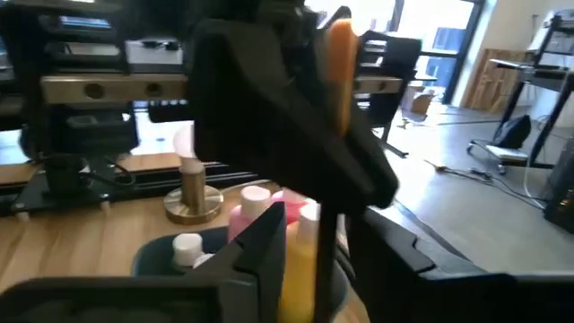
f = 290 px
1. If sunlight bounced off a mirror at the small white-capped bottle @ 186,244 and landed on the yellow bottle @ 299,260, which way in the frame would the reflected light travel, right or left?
Right
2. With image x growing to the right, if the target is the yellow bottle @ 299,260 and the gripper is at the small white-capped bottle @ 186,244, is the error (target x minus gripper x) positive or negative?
Positive
